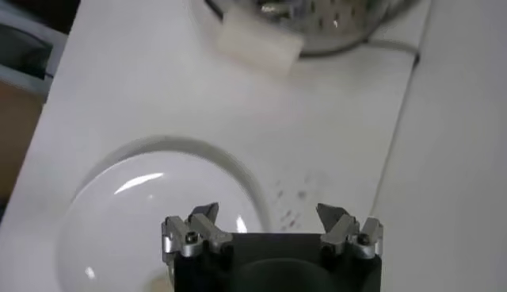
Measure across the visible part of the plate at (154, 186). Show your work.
Physical size ~ 30.6 cm
Opposite edges: (58, 279), (227, 172)
Size in pixels = sqrt((227 - 58)**2 + (279 - 172)**2) = 200 px
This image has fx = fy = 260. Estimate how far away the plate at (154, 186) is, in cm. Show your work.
Depth = focal length * physical size / size in pixels = 260 * 30.6 / 200 = 39.8 cm
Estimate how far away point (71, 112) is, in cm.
41.0
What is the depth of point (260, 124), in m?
0.468
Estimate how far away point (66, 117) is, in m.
0.408
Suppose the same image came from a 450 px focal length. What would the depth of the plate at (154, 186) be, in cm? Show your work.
Depth = focal length * physical size / size in pixels = 450 * 30.6 / 200 = 68.8 cm
